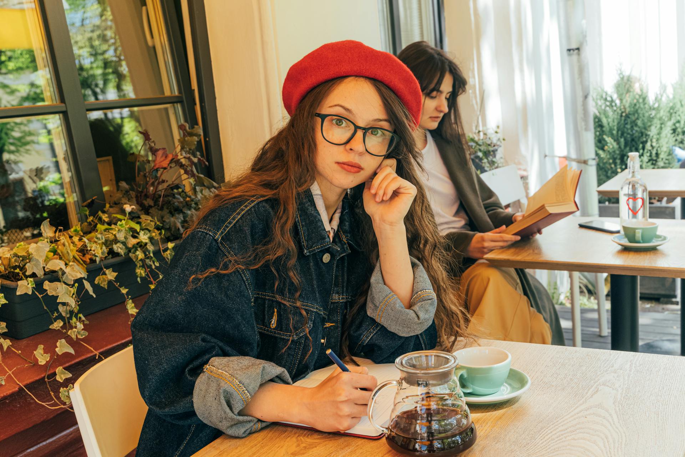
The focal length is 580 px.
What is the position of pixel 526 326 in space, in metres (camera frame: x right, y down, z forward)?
(0.76, 0.40, 2.41)

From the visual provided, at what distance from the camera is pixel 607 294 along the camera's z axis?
508 cm

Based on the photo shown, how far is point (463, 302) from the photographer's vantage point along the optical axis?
7.28 feet

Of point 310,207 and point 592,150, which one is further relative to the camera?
point 592,150

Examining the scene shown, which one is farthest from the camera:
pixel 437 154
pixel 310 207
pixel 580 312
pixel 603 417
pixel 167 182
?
pixel 580 312

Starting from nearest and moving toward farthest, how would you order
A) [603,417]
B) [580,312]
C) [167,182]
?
[603,417], [167,182], [580,312]

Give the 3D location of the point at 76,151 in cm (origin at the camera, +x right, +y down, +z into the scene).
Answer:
(-89, -26, 196)

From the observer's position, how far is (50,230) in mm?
1612

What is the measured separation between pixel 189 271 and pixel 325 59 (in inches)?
22.8

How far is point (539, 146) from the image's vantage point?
446 cm

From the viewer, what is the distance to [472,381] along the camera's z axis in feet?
3.25

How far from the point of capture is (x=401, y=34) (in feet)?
12.3

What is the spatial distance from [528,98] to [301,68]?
3.34 metres

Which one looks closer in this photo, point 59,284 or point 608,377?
point 608,377

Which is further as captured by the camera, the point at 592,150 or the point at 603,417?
the point at 592,150

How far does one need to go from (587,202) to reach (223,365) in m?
4.06

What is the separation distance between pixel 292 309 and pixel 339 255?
18 centimetres

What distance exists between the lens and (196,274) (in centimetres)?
109

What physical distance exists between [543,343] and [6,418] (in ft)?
6.42

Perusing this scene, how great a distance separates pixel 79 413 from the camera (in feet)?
3.51

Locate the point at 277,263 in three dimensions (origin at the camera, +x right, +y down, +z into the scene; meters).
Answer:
(-0.14, 0.07, 1.23)

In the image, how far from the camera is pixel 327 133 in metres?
1.33

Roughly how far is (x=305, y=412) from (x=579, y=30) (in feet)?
13.2
